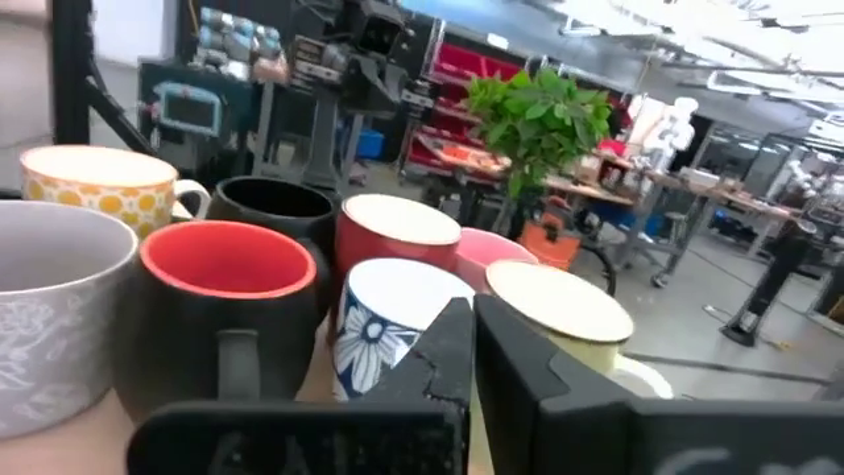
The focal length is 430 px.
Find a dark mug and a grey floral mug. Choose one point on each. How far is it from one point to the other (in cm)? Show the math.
Dark mug: pixel (218, 322), depth ≈ 18.4 cm
Grey floral mug: pixel (69, 246), depth ≈ 24.3 cm
Difference in the image plane ≈ 12.0 cm
Depth difference = 24.3 − 18.4 = 5.9 cm
Straight-line distance = √(difference in the image plane² + depth difference²) = √(12.0² + 5.9²) = 13.4 cm
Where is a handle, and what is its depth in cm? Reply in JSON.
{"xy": [239, 363], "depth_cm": 17.6}
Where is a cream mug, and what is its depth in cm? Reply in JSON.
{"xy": [124, 184], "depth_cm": 25.6}
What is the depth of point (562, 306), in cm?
23.9
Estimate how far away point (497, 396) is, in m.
0.078
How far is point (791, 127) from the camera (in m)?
4.520
